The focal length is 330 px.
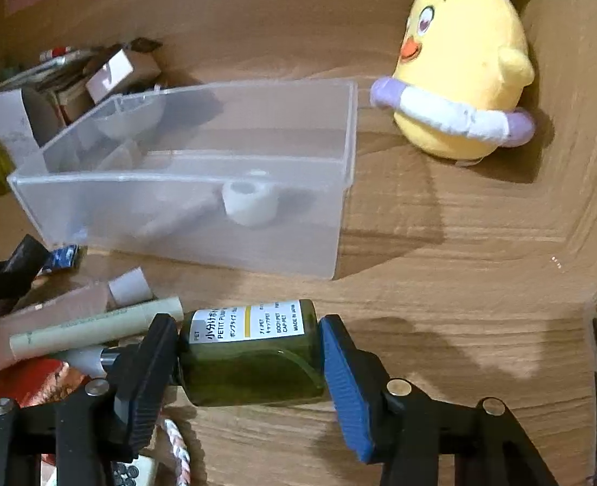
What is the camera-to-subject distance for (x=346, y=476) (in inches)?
4.76

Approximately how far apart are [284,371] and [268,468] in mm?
59

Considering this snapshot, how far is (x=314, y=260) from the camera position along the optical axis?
0.195 m

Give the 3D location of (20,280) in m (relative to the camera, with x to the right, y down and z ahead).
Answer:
(-0.187, 0.027, 0.169)

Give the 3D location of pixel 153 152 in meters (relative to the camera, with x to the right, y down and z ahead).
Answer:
(-0.161, -0.103, 0.341)

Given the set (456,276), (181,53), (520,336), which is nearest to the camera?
(520,336)

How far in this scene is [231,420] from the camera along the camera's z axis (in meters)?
0.143

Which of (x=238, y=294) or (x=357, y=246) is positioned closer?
(x=238, y=294)

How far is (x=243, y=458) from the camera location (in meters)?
0.129

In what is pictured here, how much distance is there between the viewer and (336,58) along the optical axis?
36.0 centimetres

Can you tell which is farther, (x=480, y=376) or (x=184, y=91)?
(x=184, y=91)

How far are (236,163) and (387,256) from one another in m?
0.173

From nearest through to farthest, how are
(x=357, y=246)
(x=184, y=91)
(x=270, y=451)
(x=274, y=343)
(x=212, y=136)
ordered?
(x=274, y=343), (x=270, y=451), (x=357, y=246), (x=184, y=91), (x=212, y=136)

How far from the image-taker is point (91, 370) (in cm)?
14.3

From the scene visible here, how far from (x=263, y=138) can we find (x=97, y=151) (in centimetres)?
17.0

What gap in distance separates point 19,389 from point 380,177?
308 mm

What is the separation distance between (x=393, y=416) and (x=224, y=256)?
158mm

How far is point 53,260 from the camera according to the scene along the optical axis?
219 millimetres

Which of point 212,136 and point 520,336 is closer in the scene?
point 520,336

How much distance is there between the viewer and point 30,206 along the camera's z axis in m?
0.207

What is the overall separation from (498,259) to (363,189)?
0.124 m

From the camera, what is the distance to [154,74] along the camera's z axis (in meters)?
0.367

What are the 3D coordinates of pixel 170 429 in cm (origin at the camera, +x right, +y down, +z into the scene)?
(-5.7, 8.8, 13.1)
